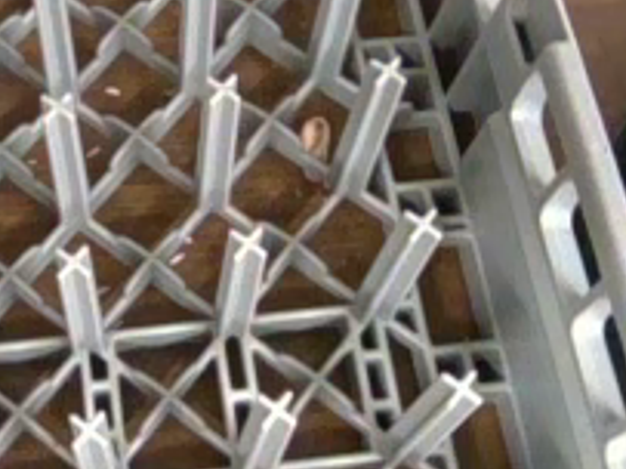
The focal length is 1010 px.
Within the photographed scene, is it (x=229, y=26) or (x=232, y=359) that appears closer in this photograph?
(x=232, y=359)

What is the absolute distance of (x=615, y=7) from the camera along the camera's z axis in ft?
1.566

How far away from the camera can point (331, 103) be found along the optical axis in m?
0.426

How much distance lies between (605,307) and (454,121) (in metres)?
0.130

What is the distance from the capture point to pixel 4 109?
403 millimetres

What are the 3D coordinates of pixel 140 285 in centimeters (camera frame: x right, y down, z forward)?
(-6.6, 1.9, 37.2)

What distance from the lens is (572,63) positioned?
0.334 m

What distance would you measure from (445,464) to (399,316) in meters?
0.057

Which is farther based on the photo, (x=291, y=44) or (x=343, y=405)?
(x=291, y=44)

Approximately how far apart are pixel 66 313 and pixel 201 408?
0.062 m

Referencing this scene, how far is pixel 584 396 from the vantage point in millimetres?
329

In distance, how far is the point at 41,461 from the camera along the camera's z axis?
0.346 m

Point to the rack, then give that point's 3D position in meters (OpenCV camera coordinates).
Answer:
(75, 205), at (-0.090, -0.011, 0.371)

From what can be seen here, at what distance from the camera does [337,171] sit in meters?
0.396

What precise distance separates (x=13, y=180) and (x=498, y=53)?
188 mm

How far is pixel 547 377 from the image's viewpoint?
1.148 ft

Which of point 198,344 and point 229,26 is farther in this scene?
point 229,26

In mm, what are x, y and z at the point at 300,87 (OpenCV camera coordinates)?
(-7, -60, 426)
